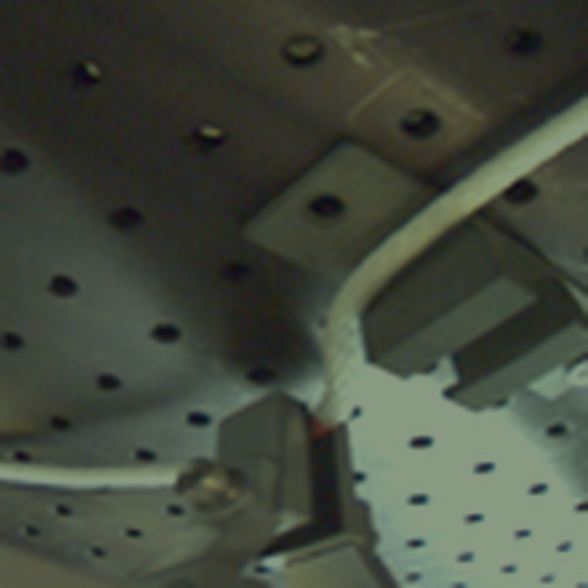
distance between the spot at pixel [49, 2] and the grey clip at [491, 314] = 9.3 cm
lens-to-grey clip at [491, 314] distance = 10.7 cm
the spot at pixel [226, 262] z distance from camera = 13.4 cm
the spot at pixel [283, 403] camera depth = 13.1 cm
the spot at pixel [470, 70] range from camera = 10.5 cm
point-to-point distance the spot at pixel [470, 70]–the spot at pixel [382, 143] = 2.2 cm
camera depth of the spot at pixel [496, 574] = 23.1 cm
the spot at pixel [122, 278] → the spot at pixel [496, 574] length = 19.8 cm
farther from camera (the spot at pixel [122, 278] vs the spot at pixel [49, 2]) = the spot at pixel [122, 278]
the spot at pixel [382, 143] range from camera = 11.5 cm
